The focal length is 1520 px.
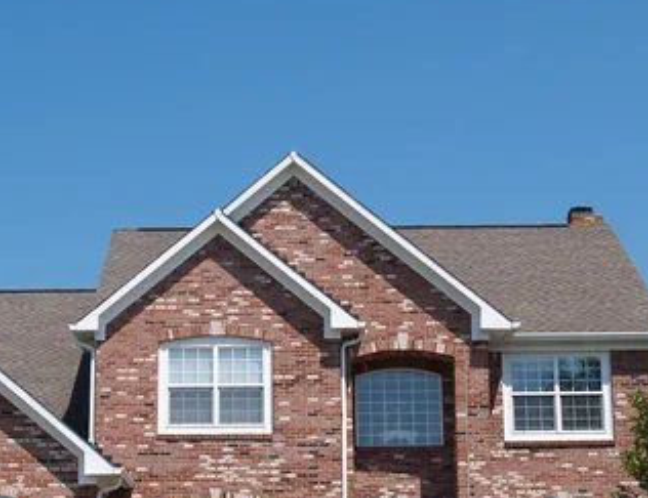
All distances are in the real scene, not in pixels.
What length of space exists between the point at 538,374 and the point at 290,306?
5231mm

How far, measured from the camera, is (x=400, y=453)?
29.5 meters

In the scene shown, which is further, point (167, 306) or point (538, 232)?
point (538, 232)

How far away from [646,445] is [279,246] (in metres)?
8.92

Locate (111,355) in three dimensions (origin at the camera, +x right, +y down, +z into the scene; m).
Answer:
(-3.98, 2.00, 28.40)

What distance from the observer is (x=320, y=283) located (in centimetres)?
2992

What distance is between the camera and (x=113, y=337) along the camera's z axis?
93.4ft

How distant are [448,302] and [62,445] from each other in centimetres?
793

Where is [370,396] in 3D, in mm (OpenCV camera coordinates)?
(905, 2898, 29916)

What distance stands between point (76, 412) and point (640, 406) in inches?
449

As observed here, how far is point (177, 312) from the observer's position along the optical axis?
93.8ft

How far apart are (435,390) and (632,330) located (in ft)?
13.0

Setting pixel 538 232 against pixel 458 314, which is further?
pixel 538 232

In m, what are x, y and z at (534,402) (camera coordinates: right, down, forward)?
(4.10, 3.01, 29.96)

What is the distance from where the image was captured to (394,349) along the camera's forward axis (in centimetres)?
2922

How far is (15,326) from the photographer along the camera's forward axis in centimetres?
3333

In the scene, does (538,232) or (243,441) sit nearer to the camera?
(243,441)

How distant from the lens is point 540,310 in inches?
1205

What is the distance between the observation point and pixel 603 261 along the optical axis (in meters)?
33.3

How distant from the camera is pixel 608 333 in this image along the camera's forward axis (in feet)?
97.6

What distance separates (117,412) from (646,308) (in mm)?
10759
